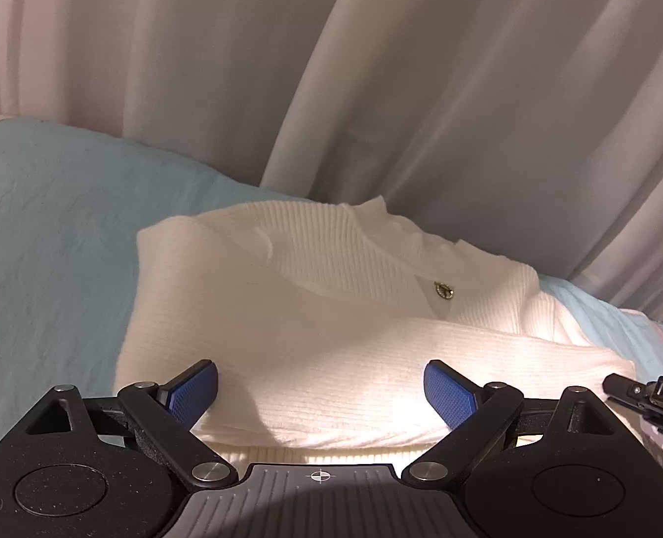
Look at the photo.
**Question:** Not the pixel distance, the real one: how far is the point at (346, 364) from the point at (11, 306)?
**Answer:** 19.8cm

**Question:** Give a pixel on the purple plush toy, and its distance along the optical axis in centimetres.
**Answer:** I don't see any purple plush toy in this image.

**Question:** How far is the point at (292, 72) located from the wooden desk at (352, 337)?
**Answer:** This photo doesn't show any wooden desk.

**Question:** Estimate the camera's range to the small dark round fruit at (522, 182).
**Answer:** I don't see the small dark round fruit anywhere in the frame.

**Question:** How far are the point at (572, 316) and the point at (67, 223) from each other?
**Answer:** 46.5cm

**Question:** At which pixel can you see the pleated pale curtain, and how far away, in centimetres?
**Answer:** (318, 73), 29.4cm

